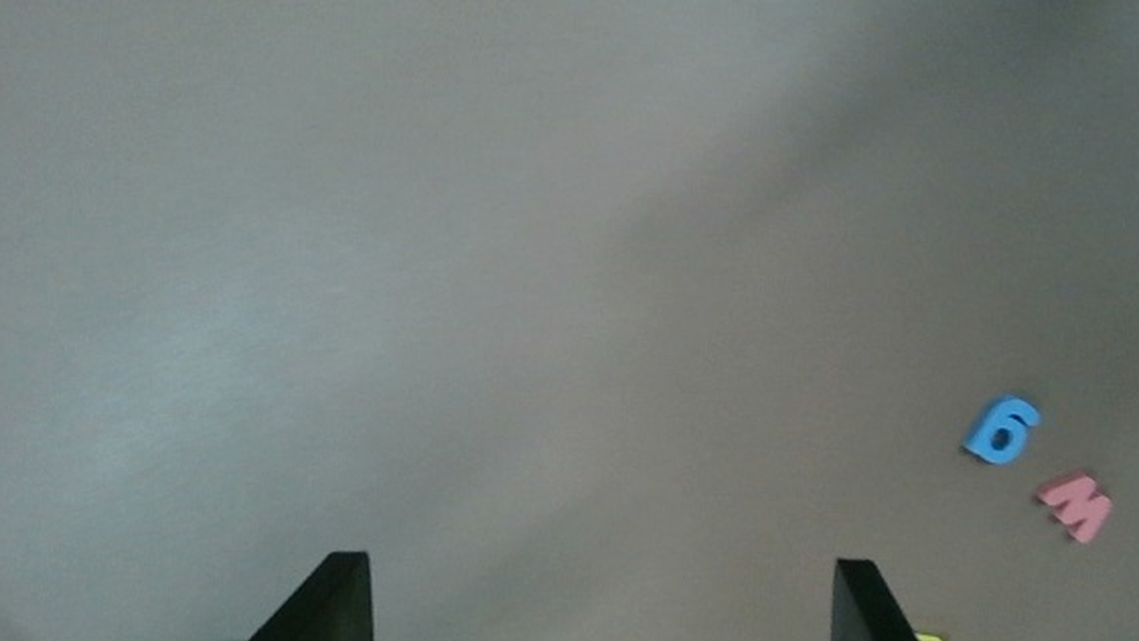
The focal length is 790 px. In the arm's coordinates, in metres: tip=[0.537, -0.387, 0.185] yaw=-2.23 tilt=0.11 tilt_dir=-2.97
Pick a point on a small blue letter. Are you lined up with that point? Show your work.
Small blue letter: at (1000, 435)
Going straight down, the gripper lands at: (594, 371)
Gap right in the image ≈ 0.193 m
Gap up in the image ≈ -0.040 m
Image right, in the arm's axes = (cos(yaw), sin(yaw)) = (cos(-2.23), sin(-2.23)) = (-0.612, -0.790)
Image up, in the arm's axes = (-sin(yaw), cos(yaw)) = (0.790, -0.612)
Move = gap right × image right + gap up × image up = 0.193 × (-0.612, -0.790) + (-0.040) × (0.790, -0.612) = (-0.150, -0.128) m
Target = tip + move = (0.537, -0.387) + (-0.150, -0.128) = (0.387, -0.515) m
Distance to move = √((-0.150)² + (-0.128)²) = 0.197 m
Lined up (within 0.02 m)? 0.197 ≥ 0.02, so no
